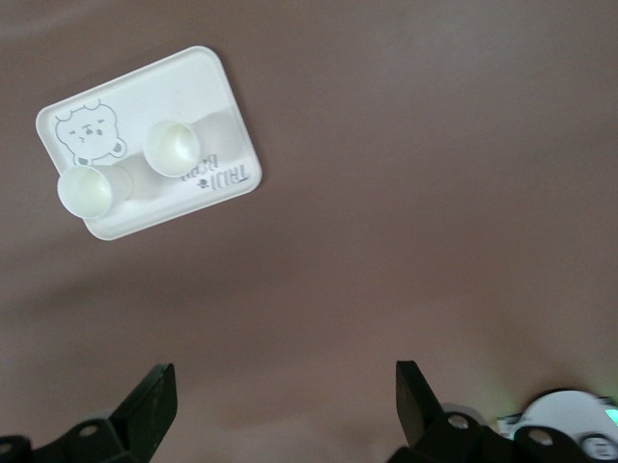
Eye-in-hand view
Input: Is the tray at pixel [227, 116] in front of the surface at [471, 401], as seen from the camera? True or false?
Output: true
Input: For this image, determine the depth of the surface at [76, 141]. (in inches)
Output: 23.0 in, roughly.
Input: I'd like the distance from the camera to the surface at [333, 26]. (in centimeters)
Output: Somewhere near 51.8 cm.
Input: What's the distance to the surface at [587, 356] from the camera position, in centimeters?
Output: It's roughly 63.9 cm from the lens.
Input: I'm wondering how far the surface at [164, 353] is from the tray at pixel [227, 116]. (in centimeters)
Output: approx 44.2 cm
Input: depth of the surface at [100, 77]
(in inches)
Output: 21.8 in from the camera.
